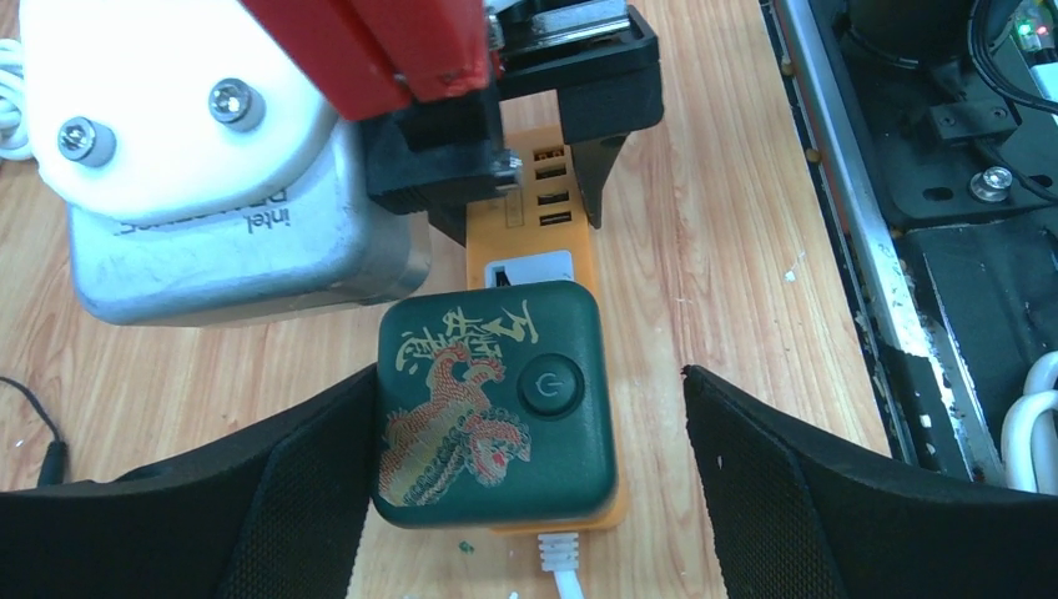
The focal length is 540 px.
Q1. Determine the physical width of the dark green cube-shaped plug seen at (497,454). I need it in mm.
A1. 52

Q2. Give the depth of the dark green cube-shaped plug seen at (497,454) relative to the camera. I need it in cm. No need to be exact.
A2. 11

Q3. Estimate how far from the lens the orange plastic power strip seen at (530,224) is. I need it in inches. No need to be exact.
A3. 8

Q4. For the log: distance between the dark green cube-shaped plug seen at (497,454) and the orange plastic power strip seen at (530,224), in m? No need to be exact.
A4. 0.11

